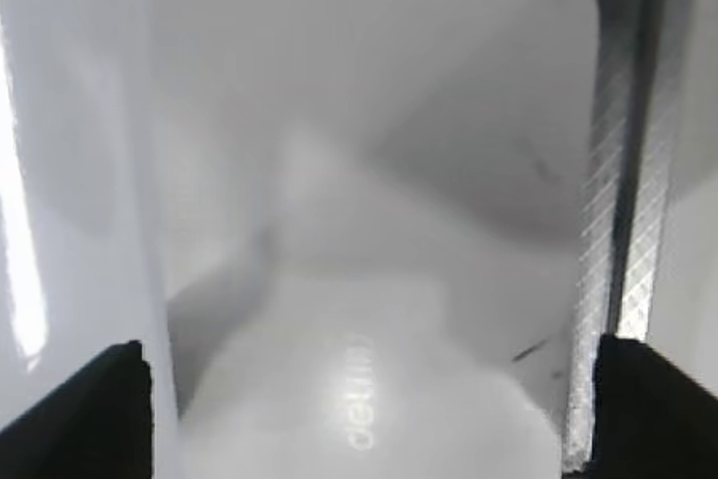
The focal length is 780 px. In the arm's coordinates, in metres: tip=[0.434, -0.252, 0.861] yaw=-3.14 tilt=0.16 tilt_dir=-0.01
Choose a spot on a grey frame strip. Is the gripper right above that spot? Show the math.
Grey frame strip: at (605, 208)
Spot straight below the gripper: (367, 390)
Gap right in the picture ≈ 0.036 m
Gap up in the picture ≈ 0.021 m
Picture right, in the arm's axes = (cos(yaw), sin(yaw)) = (cos(-3.14), sin(-3.14)) = (-1.000, -0.002)
Picture up, in the arm's axes = (-sin(yaw), cos(yaw)) = (0.002, -1.000)
Move = gap right × picture right + gap up × picture up = 0.036 × (-1.000, -0.002) + 0.021 × (0.002, -1.000) = (-0.036, -0.021) m
New position = tip + move = (0.434, -0.252) + (-0.036, -0.021) = (0.398, -0.273) m
Distance to move = √((-0.036)² + (-0.021)²) = 0.042 m
Lined up (within 0.02 m)? 0.042 ≥ 0.02, so no
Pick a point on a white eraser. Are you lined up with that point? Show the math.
White eraser: at (372, 273)
Spot straight below the gripper: (367, 390)
Gap right in the picture ≈ 0.000 m
Gap up in the picture ≈ 0.022 m
Picture right, in the arm's axes = (cos(yaw), sin(yaw)) = (cos(-3.14), sin(-3.14)) = (-1.000, -0.002)
Picture up, in the arm's axes = (-sin(yaw), cos(yaw)) = (0.002, -1.000)
Move = gap right × picture right + gap up × picture up = 0.000 × (-1.000, -0.002) + 0.022 × (0.002, -1.000) = (0.000, -0.022) m
New position = tip + move = (0.434, -0.252) + (0.000, -0.022) = (0.434, -0.274) m
Distance to move = √(0.000² + (-0.022)²) = 0.022 m
Lined up (within 0.02 m)? 0.022 ≥ 0.02, so no
